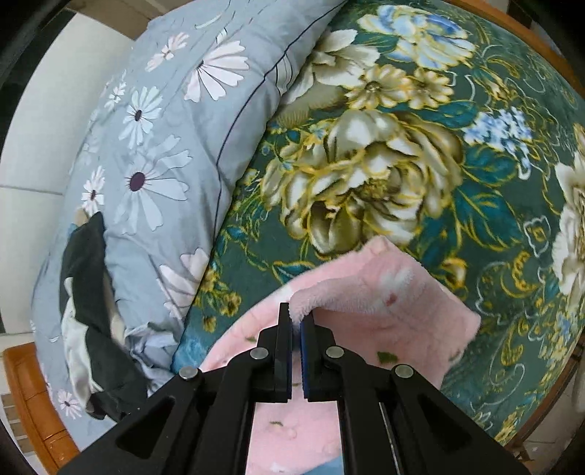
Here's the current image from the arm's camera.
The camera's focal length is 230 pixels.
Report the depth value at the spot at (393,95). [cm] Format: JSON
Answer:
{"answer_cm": 20.3}
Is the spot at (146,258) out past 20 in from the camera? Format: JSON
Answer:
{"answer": false}
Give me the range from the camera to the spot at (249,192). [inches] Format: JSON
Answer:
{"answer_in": 10.6}
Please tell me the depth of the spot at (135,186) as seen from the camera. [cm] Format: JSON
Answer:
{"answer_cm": 28.4}
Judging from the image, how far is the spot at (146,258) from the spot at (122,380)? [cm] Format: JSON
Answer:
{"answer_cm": 24.2}
